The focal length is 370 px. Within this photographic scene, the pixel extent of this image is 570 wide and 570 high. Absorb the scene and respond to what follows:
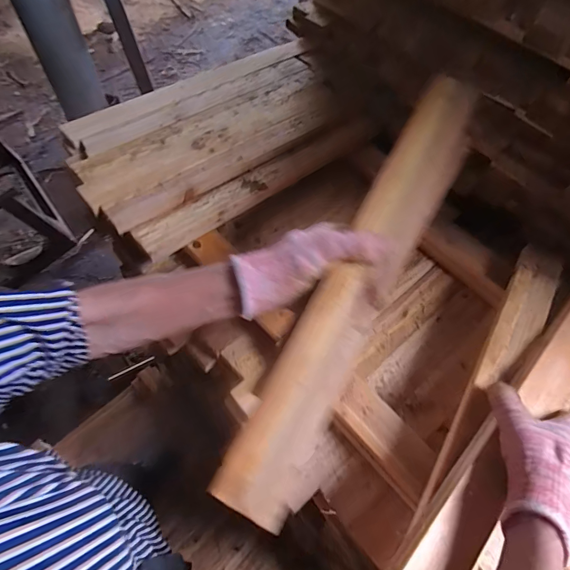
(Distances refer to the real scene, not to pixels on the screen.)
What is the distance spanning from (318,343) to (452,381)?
0.284 meters

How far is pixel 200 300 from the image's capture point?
1.161 ft

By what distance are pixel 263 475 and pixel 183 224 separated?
1.253 ft

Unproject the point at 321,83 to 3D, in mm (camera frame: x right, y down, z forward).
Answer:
(72, -400, 741)

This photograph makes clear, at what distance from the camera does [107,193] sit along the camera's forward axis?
1.796ft

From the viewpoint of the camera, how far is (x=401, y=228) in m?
0.370

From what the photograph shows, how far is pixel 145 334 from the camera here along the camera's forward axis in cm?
36.7

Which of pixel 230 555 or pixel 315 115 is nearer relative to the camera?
pixel 315 115

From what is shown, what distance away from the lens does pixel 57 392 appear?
4.856ft

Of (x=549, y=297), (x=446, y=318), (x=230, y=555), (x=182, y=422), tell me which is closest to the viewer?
(x=549, y=297)

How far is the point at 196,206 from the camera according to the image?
571mm

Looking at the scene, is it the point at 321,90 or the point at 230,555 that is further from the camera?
the point at 230,555

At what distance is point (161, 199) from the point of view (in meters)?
0.555

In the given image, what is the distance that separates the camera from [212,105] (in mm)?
682

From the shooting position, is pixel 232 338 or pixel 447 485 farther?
pixel 232 338

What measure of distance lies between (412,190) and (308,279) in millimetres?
145

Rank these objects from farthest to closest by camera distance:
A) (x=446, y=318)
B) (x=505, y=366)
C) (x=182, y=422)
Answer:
(x=182, y=422), (x=446, y=318), (x=505, y=366)

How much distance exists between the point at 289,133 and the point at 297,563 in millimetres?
1180

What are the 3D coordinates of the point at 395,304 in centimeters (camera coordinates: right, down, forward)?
(16.7, 2.9, 56.7)

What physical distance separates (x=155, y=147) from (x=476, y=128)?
1.745 ft

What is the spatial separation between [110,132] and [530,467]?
712 mm

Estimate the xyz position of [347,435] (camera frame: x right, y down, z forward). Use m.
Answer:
(0.072, 0.174, 0.433)

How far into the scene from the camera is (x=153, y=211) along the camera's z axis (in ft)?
1.802
